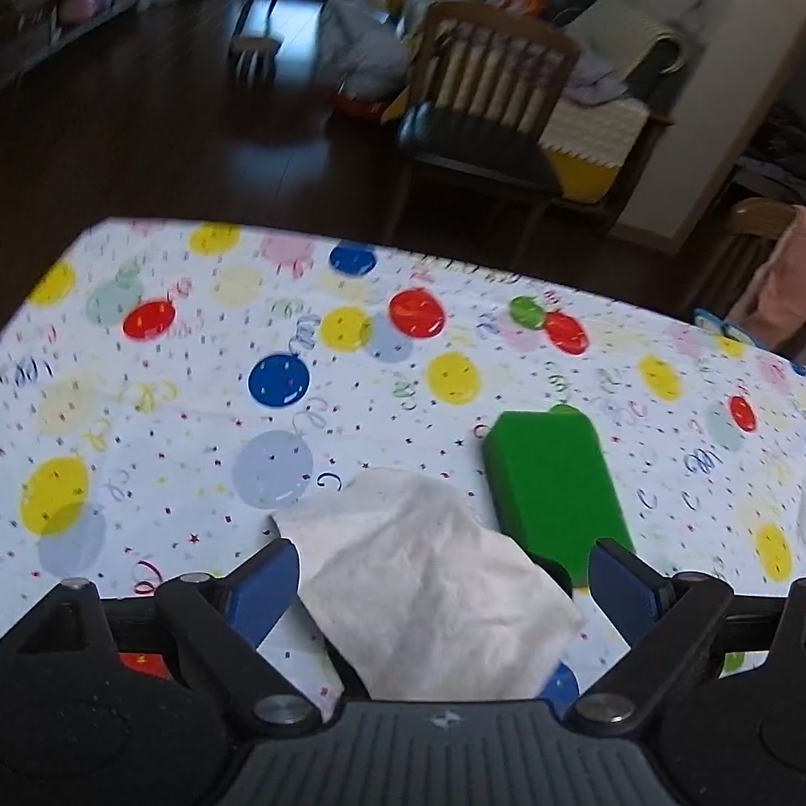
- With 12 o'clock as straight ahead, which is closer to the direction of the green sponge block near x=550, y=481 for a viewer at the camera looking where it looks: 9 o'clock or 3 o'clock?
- 3 o'clock
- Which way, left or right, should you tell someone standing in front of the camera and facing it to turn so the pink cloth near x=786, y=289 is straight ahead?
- Left
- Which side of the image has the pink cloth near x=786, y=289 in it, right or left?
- Right
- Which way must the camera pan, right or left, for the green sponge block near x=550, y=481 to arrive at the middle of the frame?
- Right
